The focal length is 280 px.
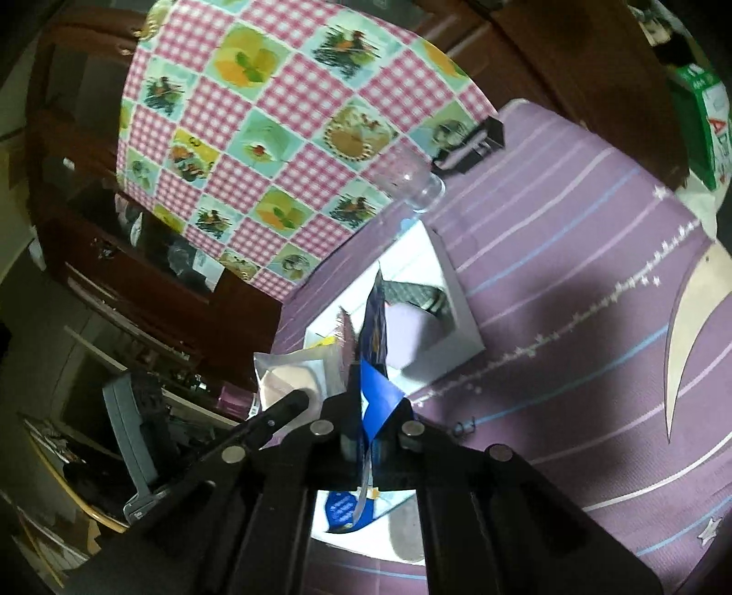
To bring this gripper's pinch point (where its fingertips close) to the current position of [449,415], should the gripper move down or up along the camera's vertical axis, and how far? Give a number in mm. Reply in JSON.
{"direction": "down", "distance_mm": 61}

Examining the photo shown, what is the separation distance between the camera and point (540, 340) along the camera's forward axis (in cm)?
18.3

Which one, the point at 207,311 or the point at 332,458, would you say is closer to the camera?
the point at 332,458

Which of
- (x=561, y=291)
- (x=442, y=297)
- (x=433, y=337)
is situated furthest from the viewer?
(x=442, y=297)

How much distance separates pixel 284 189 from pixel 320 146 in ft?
0.422

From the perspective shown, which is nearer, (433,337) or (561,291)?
(561,291)

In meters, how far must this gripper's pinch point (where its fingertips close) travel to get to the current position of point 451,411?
0.130

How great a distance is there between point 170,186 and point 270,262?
13.46 inches

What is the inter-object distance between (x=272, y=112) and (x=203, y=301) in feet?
2.517

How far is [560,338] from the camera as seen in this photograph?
0.552 feet

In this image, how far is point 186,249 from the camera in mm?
859

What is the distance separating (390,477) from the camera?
7.1cm

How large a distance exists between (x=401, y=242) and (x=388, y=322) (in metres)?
0.139

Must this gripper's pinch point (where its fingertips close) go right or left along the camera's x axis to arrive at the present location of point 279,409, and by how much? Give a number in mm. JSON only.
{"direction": "left", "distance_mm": 66}

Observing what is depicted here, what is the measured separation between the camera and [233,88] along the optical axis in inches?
13.24

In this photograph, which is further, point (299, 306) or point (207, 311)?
point (207, 311)

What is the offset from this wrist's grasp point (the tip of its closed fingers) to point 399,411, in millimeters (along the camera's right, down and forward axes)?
(12, 3, -34)

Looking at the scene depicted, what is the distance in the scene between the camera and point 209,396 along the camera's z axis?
7.415 feet

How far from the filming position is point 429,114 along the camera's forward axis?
41.0 cm

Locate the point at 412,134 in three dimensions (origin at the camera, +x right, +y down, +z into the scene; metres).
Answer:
(0.092, -0.308, 0.447)

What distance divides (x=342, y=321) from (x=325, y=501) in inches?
7.22

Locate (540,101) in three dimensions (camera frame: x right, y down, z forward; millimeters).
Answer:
(342, -386, 354)

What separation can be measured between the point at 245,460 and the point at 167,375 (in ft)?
9.005

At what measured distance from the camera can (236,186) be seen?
523mm

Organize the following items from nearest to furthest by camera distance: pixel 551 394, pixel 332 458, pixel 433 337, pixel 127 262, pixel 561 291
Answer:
1. pixel 332 458
2. pixel 551 394
3. pixel 561 291
4. pixel 433 337
5. pixel 127 262

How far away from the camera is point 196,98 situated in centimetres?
34.0

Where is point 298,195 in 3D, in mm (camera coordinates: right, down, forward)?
(-135, -223, 550)
